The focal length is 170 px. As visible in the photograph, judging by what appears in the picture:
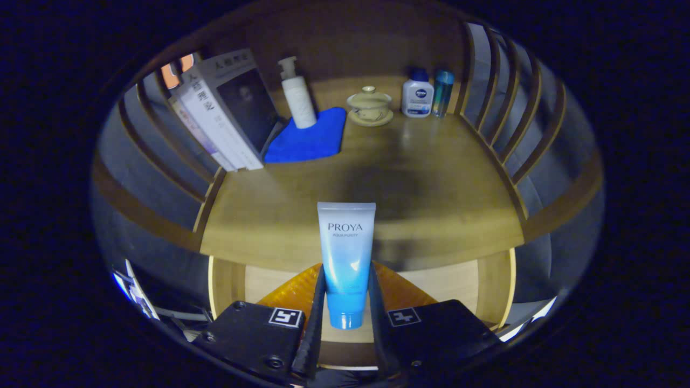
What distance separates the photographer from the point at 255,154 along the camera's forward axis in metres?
0.253

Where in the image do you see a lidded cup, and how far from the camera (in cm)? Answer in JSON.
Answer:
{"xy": [370, 105], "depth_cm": 25.0}

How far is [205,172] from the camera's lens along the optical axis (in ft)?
0.769

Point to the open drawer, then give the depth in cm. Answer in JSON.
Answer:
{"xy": [259, 285], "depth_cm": 27.5}

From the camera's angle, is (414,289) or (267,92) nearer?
(414,289)

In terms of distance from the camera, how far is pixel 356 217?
0.114 meters

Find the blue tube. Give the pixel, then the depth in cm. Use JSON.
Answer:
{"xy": [345, 253], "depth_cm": 11.5}

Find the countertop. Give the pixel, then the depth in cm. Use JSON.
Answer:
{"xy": [442, 178], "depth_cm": 22.5}

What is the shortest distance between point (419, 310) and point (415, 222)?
0.145m

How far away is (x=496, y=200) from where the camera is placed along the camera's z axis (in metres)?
0.190

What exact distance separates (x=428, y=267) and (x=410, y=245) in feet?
0.123

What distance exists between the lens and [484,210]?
0.612ft

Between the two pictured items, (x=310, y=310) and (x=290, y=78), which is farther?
(x=290, y=78)

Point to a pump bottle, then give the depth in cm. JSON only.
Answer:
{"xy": [298, 94], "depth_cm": 24.7}

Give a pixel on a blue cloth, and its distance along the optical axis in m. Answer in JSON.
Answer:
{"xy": [310, 137], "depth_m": 0.280}

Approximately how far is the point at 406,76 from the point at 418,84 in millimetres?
40

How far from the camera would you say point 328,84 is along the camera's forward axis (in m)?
0.267

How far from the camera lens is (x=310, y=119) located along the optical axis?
303 millimetres

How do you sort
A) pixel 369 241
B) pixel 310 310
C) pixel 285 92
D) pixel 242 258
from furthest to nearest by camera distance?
pixel 285 92 → pixel 242 258 → pixel 369 241 → pixel 310 310

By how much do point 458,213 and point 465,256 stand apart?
0.065 m

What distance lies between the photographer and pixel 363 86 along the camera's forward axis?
272mm

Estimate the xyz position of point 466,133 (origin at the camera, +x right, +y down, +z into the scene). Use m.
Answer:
(0.241, -0.151, 0.276)

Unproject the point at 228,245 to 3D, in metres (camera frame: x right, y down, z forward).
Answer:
(-0.183, 0.084, 0.203)
